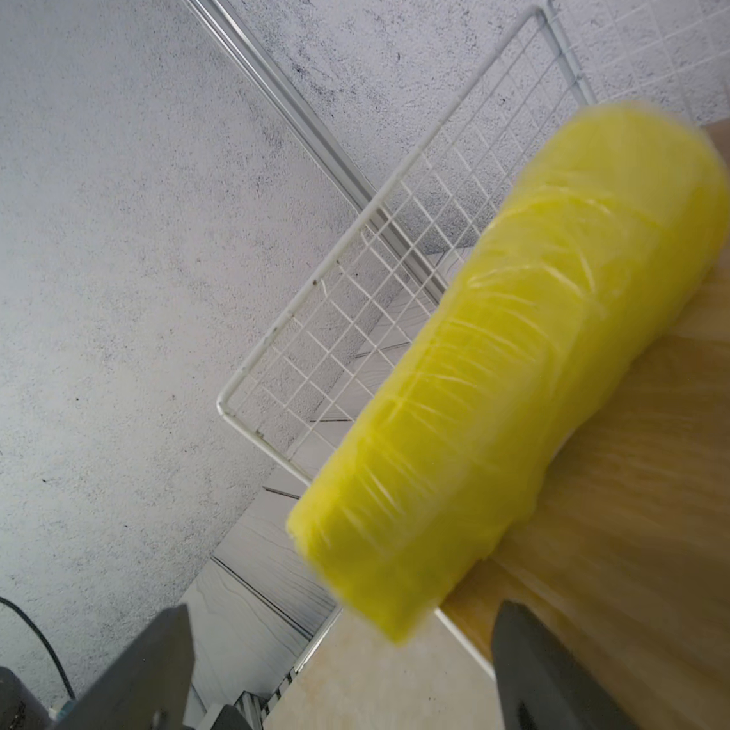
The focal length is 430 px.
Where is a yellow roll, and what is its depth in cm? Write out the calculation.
Pixel: (595, 251)
Endpoints: (348, 606), (682, 123)
Size in pixels = sqrt((682 - 348)^2 + (606 - 123)^2) = 587 px
Physical size: about 13.4 cm
Depth = focal length * physical size / size in pixels = 430 * 13.4 / 587 = 9.8 cm
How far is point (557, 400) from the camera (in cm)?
10.2
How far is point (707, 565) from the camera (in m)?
0.086
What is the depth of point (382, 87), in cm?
47.7
